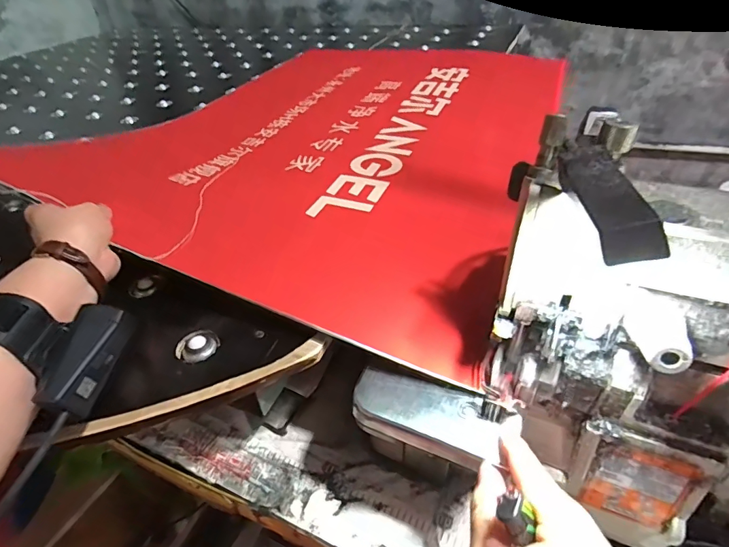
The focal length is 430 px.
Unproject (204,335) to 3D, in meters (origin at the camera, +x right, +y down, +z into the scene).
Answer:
(-0.132, 0.050, 0.344)

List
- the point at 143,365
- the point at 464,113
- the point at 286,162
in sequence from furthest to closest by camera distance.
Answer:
1. the point at 464,113
2. the point at 286,162
3. the point at 143,365

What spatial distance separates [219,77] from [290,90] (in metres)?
0.24

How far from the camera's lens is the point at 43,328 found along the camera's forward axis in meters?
0.26

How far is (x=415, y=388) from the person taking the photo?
31.5cm

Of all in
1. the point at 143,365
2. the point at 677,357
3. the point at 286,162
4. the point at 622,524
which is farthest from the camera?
the point at 286,162

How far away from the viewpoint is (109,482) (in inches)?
27.62

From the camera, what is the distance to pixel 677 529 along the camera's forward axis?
29.2 cm

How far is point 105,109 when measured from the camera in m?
0.84

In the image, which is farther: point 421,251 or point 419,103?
point 419,103

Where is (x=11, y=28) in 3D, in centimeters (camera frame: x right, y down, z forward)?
(-146.2, -101.4, 167.1)

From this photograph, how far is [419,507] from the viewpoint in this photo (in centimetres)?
34.7

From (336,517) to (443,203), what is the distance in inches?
12.67

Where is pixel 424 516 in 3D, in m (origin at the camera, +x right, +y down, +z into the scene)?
(0.046, 0.189, 0.341)

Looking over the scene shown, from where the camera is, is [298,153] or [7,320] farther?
[298,153]

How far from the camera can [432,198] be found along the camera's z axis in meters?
0.49

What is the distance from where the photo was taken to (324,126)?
2.200 feet

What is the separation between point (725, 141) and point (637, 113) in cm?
31.2

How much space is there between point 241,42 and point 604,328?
1334mm

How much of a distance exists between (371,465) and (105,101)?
0.94m

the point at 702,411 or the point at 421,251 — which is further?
the point at 421,251

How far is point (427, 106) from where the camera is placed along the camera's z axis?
71.8 centimetres

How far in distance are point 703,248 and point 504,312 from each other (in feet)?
0.36
